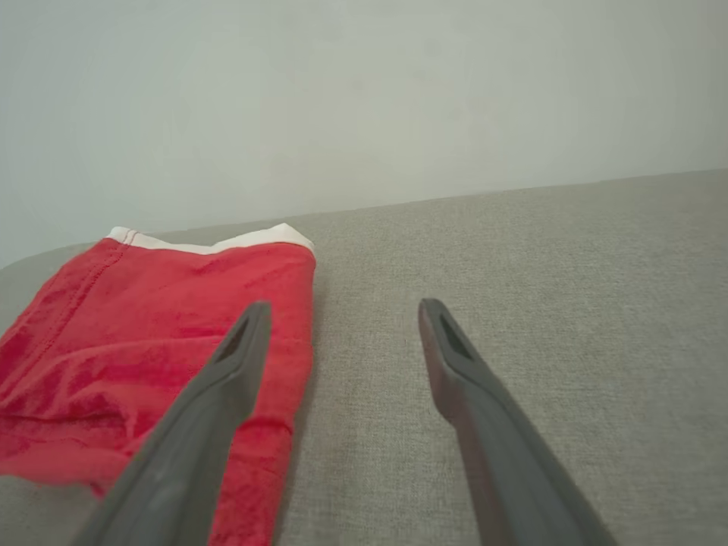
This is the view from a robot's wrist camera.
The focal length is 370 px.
> Estimate how far from the lens the spot at <353, 412> is. Tell me briefly.
Close to 18.4 cm.
> For this image, is the camera closer to the spot at <472, 90> or not, when compared with the spot at <602, 385>? Return a boolean.
false
> Can you measure the spot at <568, 190> to the spot at <472, 90>? Tell me briefly.
About 21.3 cm.
> Work out how far the spot at <568, 190> is from the camera's viewpoint. Tell me briefly.
Estimated at 36.2 cm.
